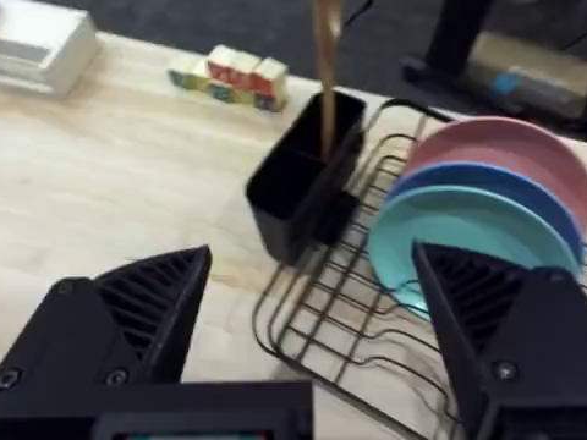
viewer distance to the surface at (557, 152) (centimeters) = 38.3
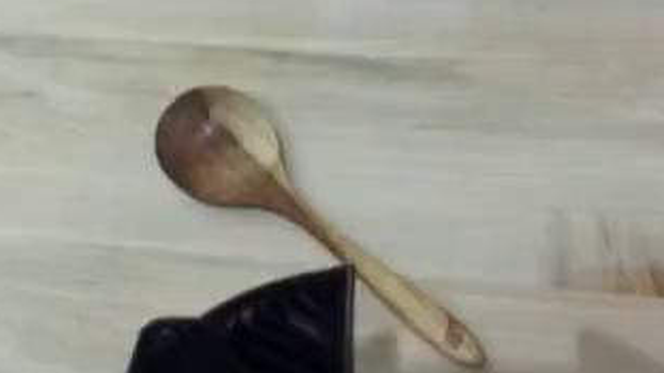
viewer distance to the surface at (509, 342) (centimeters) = 43.8
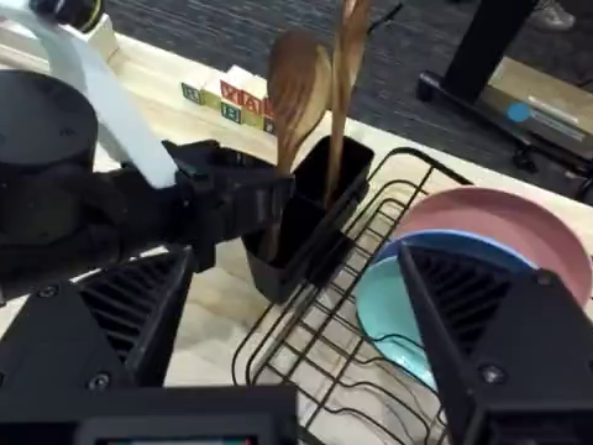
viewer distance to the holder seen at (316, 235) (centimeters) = 39.1
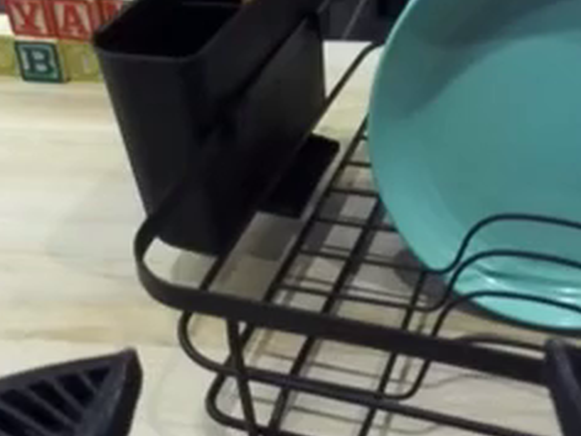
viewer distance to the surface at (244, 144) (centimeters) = 40.3
